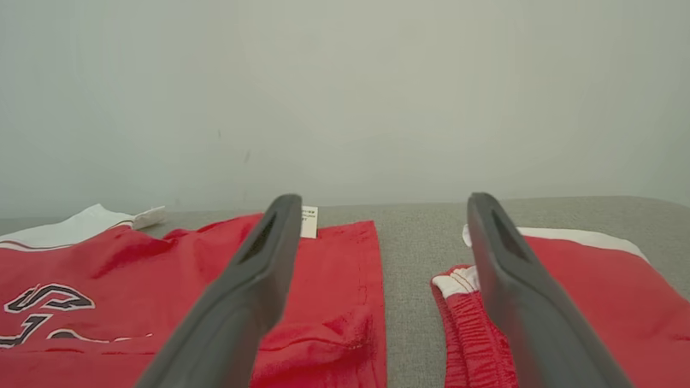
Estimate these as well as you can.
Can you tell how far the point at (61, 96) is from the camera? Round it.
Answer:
Roughly 59cm from the viewpoint.
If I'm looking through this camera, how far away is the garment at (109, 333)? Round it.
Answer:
Somewhere near 29cm.
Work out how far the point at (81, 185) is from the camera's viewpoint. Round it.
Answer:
Around 65cm.
